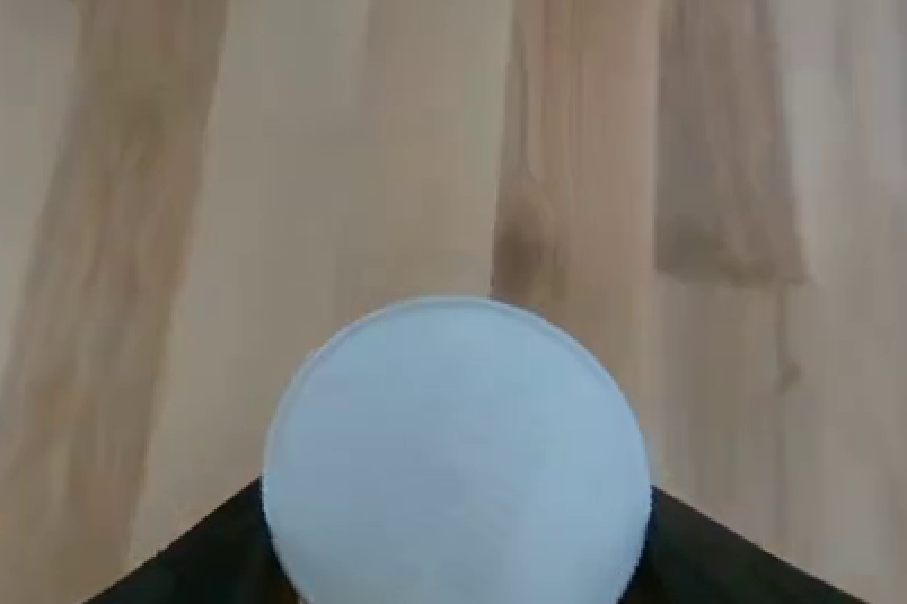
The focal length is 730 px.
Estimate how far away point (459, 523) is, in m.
0.078
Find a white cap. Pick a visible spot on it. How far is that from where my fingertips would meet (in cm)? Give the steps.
Where the fingertips would meet: pixel (430, 496), depth ≈ 10.9 cm
White cap: pixel (456, 472), depth ≈ 8.0 cm
Ahead = object depth - fingertip depth = 8.0 - 10.9 = -2.9 cm
Right of the fingertips ≈ 0.0 cm
Down from the fingertips ≈ -0.8 cm
Total distance = √(ahead² + right² + down²) = √((-2.9)² + 0.0² + (-0.8)²) = 3.0 cm
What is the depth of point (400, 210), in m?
0.208
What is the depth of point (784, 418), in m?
0.185
